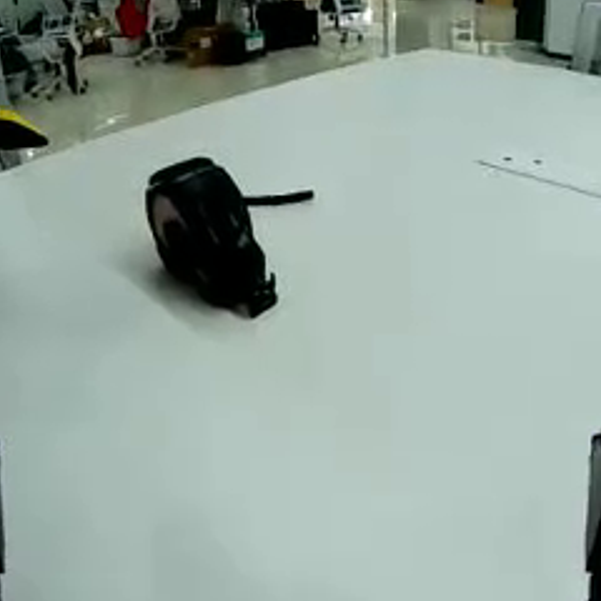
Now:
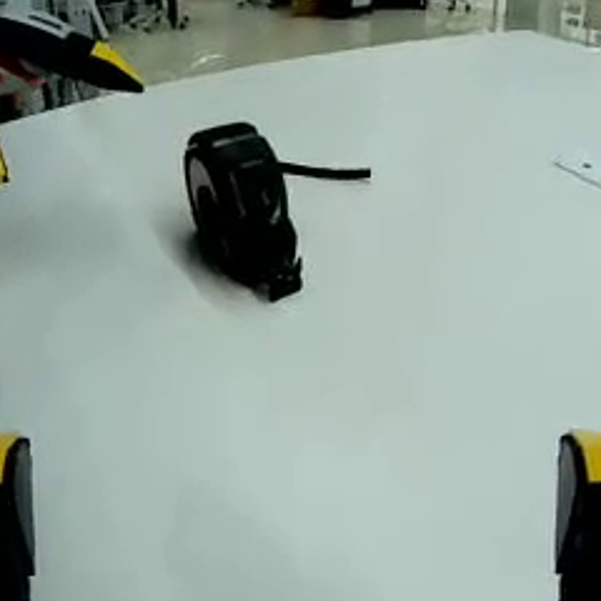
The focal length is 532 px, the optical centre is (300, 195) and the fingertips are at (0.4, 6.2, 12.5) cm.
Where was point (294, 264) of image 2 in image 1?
[267, 281]
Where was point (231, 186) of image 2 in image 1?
[200, 215]
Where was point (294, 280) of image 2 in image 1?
[270, 295]
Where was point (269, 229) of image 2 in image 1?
[238, 251]
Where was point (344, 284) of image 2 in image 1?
[313, 296]
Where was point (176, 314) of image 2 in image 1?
[155, 343]
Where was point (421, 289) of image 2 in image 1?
[385, 286]
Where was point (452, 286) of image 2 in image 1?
[412, 280]
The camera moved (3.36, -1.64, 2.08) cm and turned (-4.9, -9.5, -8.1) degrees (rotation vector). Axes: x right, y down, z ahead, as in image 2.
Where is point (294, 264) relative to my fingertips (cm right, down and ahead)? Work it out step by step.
In image 1: (267, 281)
Lens distortion: small
Without the rotation = (267, 281) rotated by (4.9, 9.5, 8.1) degrees = (347, 236)
Disparity in x = 347 − 294 = 53 px
Pixels from centre = 347 − 300 = 47 px
Depth = (focal length × move right − pixels from centre × move ahead) ÷ disparity = (532 × 3.36 − 47 × 2.08) ÷ 53 = (1787.52 − 97.76) ÷ 53 = 1689.76 ÷ 53 = 31.9 cm
Right of the camera = (x − centre x) × depth ÷ focal length = (294 − 300) × 31.9 ÷ 532 = -0.4 cm
Down from the camera = (y − centre y) × depth ÷ focal length = (264 − 195) × 31.9 ÷ 532 = 4.1 cm
From the fingertips = (right, down, depth) − fingertips = (-0.4, 4.1, 31.9) − (0.4, 6.2, 12.5) = (-0.8, -2.1, 19.4) cm
Between the fingers? no
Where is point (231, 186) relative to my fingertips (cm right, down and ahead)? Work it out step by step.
In image 1: (200, 215)
Lens distortion: small
Without the rotation = (200, 215) rotated by (4.9, 9.5, 8.1) degrees = (290, 162)
Disparity in x = 290 − 231 = 59 px
Pixels from centre = 290 − 300 = -10 px
Depth = (focal length × move right − pixels from centre × move ahead) ÷ disparity = (532 × 3.36 − (-10) × 2.08) ÷ 59 = (1787.52 − (-20.8)) ÷ 59 = 1808.32 ÷ 59 = 30.6 cm
Right of the camera = (x − centre x) × depth ÷ focal length = (231 − 300) × 30.6 ÷ 532 = -4.0 cm
Down from the camera = (y − centre y) × depth ÷ focal length = (186 − 195) × 30.6 ÷ 532 = -0.5 cm
From the fingertips = (right, down, depth) − fingertips = (-4.0, -0.5, 30.6) − (0.4, 6.2, 12.5) = (-4.4, -6.7, 18.1) cm
Between the fingers? no
